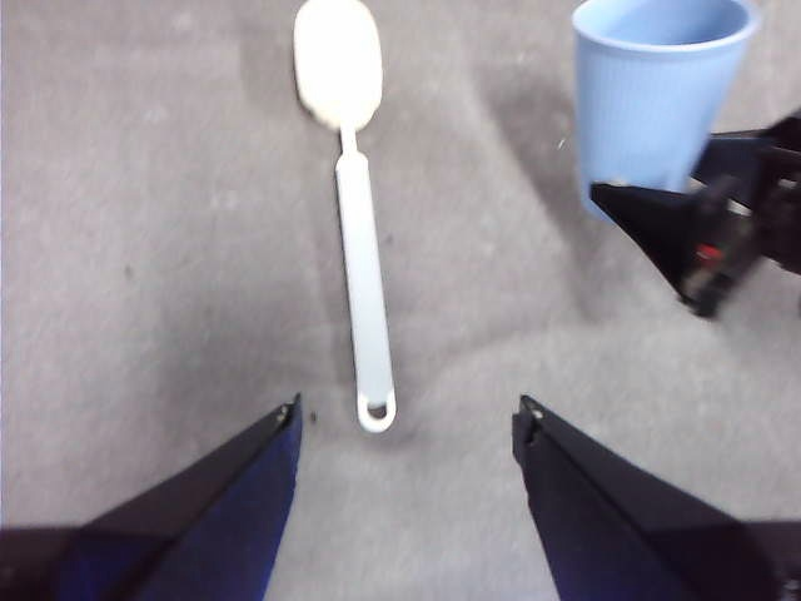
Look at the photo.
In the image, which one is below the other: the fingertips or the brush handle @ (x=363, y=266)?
The fingertips
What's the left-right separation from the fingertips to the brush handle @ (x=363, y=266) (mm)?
left 26
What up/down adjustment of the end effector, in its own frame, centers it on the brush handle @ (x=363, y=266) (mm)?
down 20
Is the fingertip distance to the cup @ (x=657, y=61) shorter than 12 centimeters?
No
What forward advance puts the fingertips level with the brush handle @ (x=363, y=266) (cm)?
18.7
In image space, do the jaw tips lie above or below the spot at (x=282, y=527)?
Above
